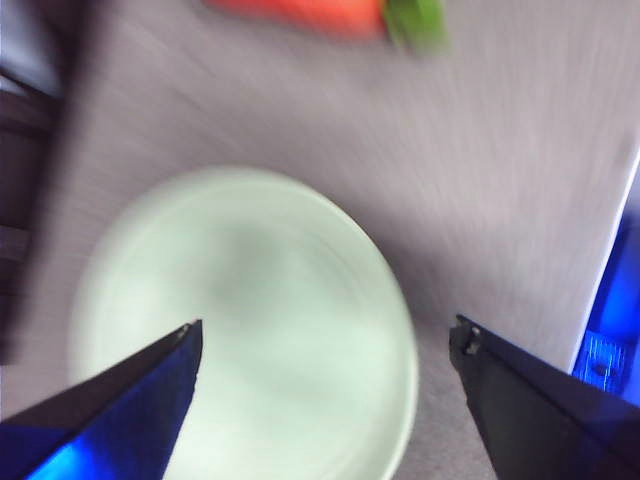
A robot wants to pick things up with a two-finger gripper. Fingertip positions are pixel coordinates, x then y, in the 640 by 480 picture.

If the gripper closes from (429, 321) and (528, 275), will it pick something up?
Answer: No

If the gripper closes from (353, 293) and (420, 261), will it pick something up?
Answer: Yes

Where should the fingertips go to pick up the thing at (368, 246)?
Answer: [[355, 291], [412, 256]]

